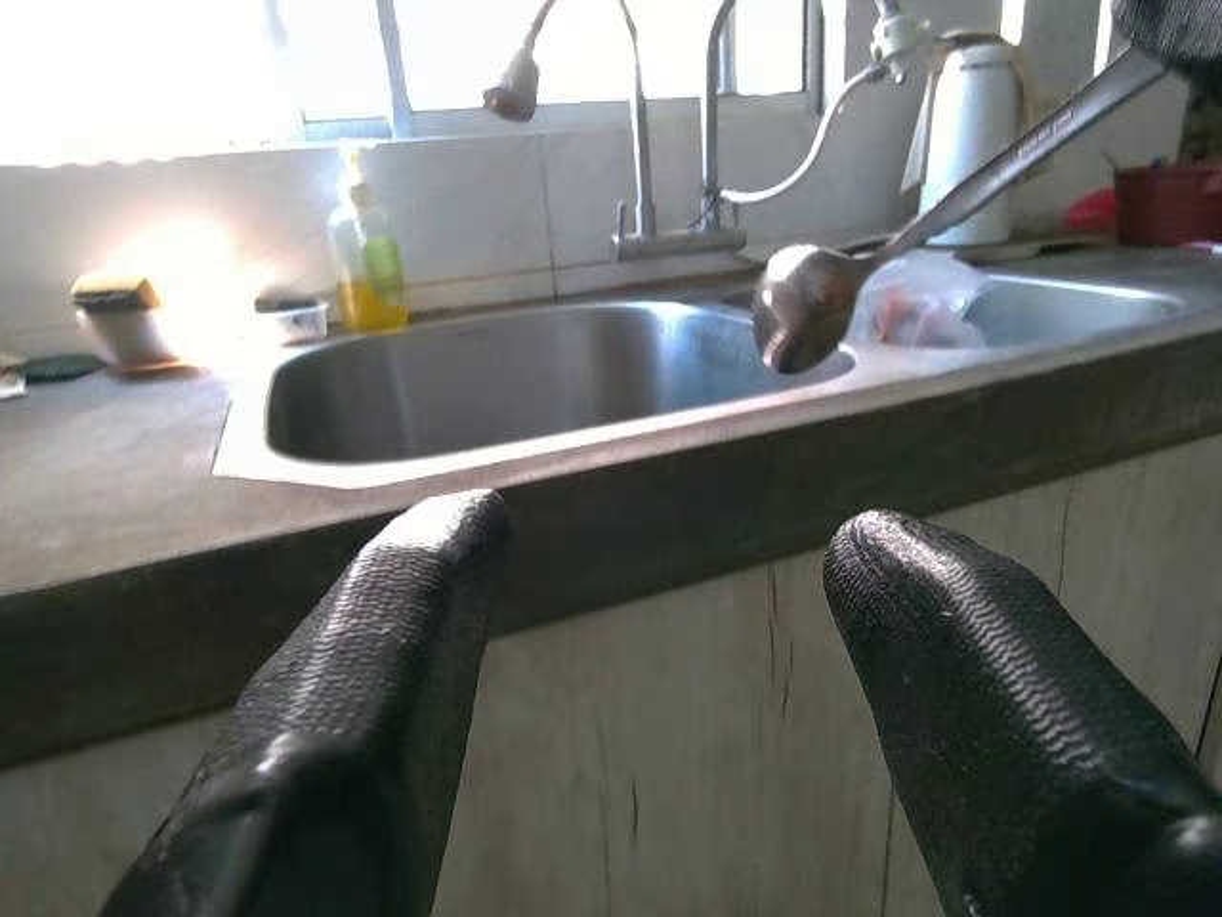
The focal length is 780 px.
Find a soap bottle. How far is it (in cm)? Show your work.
Position in the image: (371, 291)
Edges: (350, 145), (376, 328)
Size in the image = √((376 − 350)² + (328 − 145)²) = 185 px
True size ≈ 18.6 cm
Depth = focal length × true size ÷ size in the image = 780 × 18.6 ÷ 185 = 78.4 cm
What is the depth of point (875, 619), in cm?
8.9
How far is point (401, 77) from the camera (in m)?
0.90
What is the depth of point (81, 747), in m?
0.36
